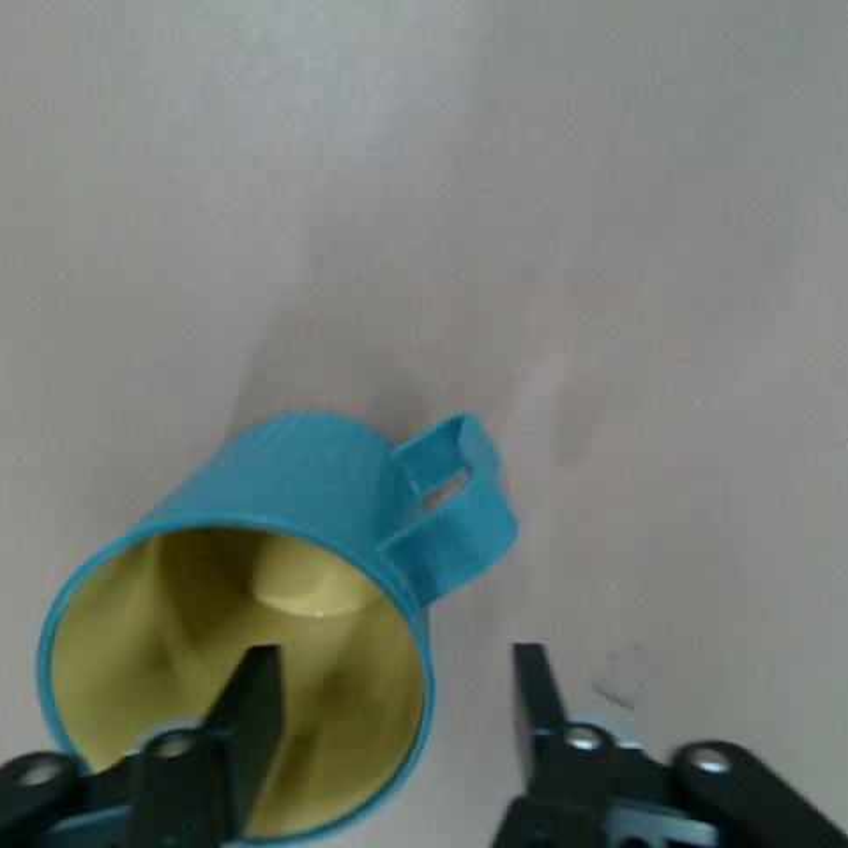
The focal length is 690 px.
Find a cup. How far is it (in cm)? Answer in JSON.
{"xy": [163, 628], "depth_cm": 18.3}
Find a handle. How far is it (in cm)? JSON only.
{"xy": [461, 537], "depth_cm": 15.6}
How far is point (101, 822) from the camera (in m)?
0.10
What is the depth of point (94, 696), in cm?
15.1
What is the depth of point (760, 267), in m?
0.21
